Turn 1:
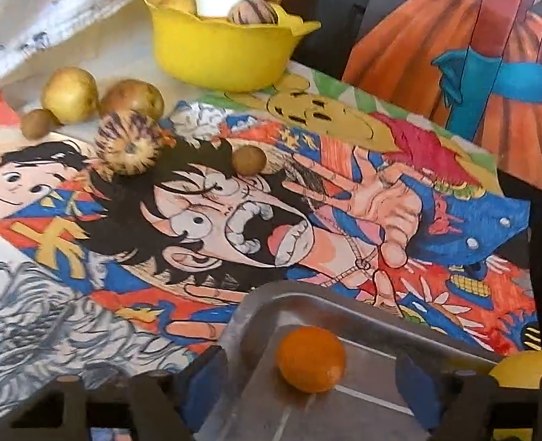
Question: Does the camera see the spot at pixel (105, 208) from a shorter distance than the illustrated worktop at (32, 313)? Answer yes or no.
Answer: No

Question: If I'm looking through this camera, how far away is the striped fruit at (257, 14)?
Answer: 15.2 inches

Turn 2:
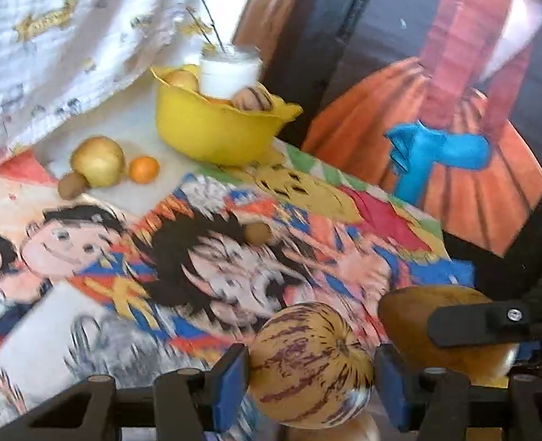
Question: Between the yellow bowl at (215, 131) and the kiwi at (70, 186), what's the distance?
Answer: 7.8 inches

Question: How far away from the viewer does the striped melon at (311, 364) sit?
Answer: 5.0 inches

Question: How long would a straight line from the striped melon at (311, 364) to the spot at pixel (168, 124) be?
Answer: 17.9 inches

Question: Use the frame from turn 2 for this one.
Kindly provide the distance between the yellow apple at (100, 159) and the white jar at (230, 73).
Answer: 8.1 inches

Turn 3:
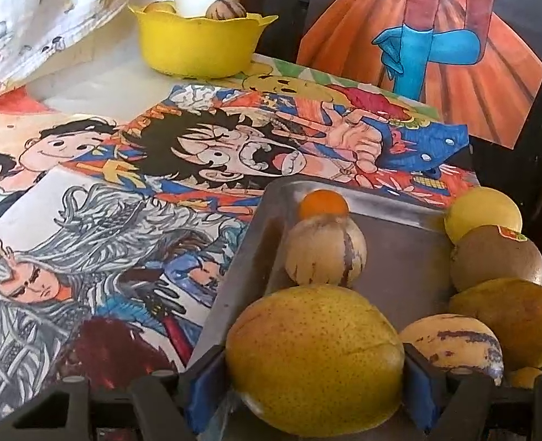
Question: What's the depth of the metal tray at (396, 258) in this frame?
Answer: 10.7 inches

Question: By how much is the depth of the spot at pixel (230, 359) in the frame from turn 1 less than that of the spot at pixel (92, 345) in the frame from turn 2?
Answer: 1.9 inches

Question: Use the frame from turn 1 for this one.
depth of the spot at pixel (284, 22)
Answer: 20.3 inches

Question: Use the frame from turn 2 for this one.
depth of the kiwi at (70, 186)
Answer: 14.5 inches

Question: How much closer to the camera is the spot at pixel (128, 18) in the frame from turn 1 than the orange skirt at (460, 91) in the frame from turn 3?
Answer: 16.3 inches

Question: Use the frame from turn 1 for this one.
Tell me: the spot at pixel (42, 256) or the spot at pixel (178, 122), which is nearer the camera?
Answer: The spot at pixel (42, 256)

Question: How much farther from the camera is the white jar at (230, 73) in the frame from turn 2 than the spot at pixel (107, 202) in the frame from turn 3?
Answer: 9.0 inches

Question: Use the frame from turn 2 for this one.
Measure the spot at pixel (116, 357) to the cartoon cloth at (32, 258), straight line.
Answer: 4.7 inches

